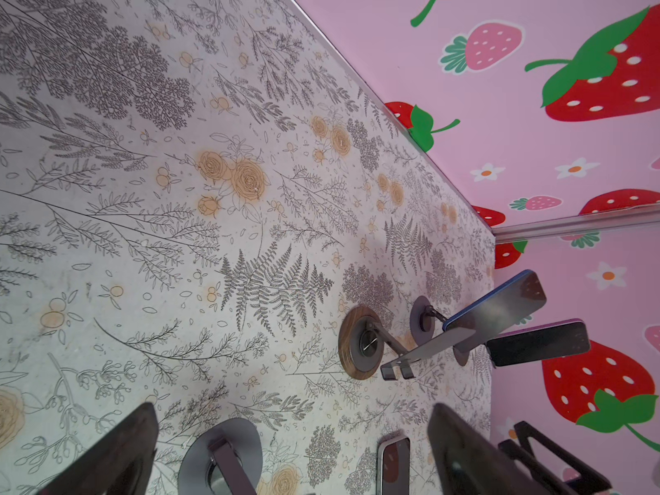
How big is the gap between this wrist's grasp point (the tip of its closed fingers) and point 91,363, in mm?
194

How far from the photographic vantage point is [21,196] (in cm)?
16.9

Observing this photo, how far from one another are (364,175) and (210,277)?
286mm

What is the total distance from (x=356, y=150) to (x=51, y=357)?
41.5 cm

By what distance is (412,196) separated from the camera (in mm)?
545

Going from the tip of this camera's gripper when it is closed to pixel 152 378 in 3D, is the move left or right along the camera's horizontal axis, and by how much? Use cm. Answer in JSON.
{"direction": "left", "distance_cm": 13.7}

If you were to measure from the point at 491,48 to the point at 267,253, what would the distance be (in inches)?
16.75

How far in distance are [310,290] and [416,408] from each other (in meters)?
0.30

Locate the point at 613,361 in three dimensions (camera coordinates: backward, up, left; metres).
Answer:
(-0.656, -0.224, -0.587)

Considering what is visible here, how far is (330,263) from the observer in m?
0.38

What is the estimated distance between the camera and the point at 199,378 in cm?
23.9

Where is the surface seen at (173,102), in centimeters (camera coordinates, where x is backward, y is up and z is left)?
(-25.1, 12.8, 14.9)

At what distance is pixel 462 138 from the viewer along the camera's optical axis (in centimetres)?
59.3

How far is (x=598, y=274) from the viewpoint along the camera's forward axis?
0.72 m

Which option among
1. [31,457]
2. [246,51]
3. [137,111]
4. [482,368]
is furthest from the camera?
[482,368]

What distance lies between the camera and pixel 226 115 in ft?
0.95

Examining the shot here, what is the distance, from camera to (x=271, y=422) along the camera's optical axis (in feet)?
0.94

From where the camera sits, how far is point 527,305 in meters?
0.46

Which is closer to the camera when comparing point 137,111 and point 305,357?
point 137,111

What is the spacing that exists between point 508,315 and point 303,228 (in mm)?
347

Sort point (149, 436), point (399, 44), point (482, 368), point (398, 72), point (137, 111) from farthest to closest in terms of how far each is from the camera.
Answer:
point (482, 368), point (398, 72), point (399, 44), point (137, 111), point (149, 436)

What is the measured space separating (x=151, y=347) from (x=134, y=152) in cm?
15.8

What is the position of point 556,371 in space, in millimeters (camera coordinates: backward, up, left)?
(-704, -270, -517)

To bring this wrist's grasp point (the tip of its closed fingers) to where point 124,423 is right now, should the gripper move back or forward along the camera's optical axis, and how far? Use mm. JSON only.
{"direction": "back", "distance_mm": 20}

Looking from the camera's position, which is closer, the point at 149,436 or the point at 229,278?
the point at 149,436

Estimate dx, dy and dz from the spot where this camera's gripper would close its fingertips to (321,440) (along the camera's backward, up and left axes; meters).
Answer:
(-0.241, -0.166, -0.001)
